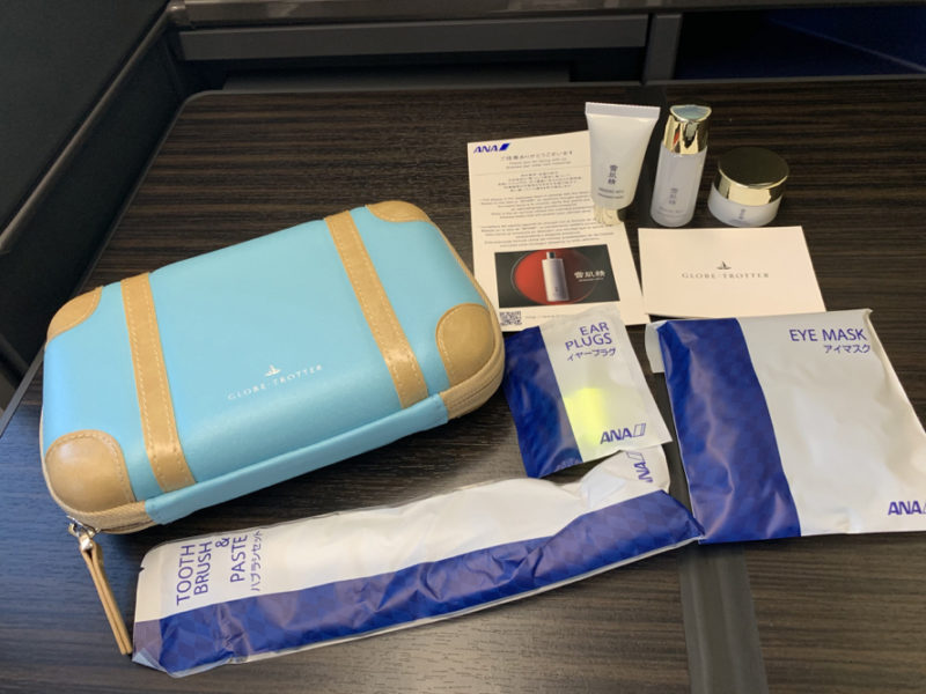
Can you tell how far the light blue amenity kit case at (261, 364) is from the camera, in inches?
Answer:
The camera is 17.5 in from the light blue amenity kit case at (261, 364).
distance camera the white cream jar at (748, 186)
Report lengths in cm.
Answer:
53.2 cm or so.
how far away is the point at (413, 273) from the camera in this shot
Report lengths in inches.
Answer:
Close to 18.5 in.
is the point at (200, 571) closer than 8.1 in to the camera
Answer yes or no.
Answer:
no
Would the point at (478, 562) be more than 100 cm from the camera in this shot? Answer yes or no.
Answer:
no
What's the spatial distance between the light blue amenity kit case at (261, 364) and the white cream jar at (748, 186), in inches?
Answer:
Estimated: 10.2 in.
